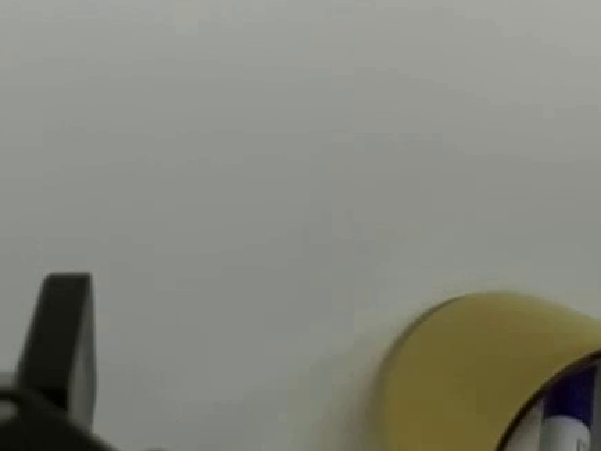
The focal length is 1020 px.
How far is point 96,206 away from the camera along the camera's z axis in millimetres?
318

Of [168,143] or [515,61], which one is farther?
[515,61]

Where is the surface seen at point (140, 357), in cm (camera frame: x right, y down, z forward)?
(-5.3, 4.3, 33.2)

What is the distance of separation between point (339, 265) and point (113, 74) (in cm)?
10.1

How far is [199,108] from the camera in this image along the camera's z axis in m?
0.32

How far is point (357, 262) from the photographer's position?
13.88 inches

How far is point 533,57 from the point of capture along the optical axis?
1.184 ft

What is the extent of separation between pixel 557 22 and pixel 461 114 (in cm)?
4.6

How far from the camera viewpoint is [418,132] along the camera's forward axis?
0.35 m

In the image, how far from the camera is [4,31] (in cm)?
29.9

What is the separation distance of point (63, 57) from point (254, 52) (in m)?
0.06

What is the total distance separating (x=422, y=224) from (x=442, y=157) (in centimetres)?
2.4

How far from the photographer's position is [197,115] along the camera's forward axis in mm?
324

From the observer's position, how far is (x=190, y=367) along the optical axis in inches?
13.33

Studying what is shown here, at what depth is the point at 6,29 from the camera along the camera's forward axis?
0.30 m

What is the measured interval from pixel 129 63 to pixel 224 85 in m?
0.03

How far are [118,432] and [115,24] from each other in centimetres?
13.3

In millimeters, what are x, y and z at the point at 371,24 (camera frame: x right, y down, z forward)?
(23, -66, 339)

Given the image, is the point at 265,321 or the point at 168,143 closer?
the point at 168,143

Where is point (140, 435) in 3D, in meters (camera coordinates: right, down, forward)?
(-0.053, 0.070, 0.337)
